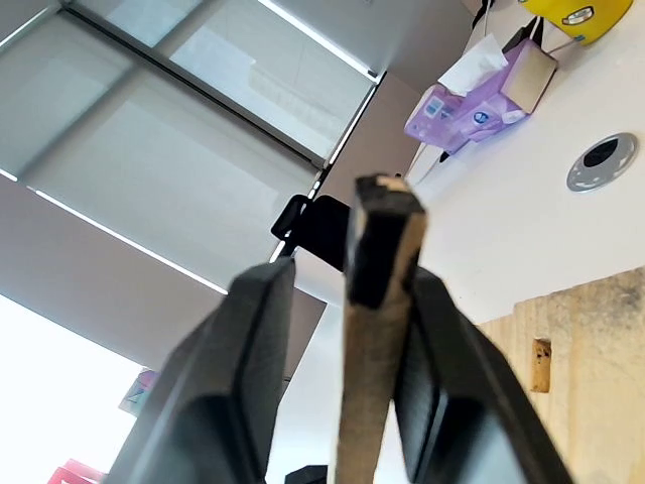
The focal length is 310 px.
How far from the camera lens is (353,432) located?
7.9cm

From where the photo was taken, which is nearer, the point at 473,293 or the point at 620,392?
the point at 620,392

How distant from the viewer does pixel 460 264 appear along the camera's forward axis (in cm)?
38.5

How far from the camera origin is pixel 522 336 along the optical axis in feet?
0.710

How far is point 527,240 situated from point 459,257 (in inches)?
4.04

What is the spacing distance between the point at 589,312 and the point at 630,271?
0.031m

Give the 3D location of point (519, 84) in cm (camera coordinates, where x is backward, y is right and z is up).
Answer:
(-42.5, 26.6, 24.0)

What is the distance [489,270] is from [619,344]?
0.563 feet

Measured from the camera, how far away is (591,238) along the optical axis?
0.771 ft

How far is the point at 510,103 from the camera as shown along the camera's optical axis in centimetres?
42.9

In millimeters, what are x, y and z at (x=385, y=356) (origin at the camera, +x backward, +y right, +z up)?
(-69, 13, -23)

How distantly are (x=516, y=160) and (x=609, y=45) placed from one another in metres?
0.155

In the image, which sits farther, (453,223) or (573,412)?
(453,223)

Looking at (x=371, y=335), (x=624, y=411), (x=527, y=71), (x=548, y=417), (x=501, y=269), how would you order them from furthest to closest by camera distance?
(x=527, y=71)
(x=501, y=269)
(x=548, y=417)
(x=624, y=411)
(x=371, y=335)

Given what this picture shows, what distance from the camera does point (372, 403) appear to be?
75 mm

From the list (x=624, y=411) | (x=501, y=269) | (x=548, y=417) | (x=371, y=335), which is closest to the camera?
(x=371, y=335)

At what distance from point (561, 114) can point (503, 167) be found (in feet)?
0.274

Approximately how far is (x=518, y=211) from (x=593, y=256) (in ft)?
0.402

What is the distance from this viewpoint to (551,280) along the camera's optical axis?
24.7 cm

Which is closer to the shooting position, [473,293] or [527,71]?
[473,293]

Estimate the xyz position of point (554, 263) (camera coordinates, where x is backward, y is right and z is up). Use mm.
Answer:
(-253, 187, -6)

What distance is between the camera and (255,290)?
75 millimetres

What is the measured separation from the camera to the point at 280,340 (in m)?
0.085
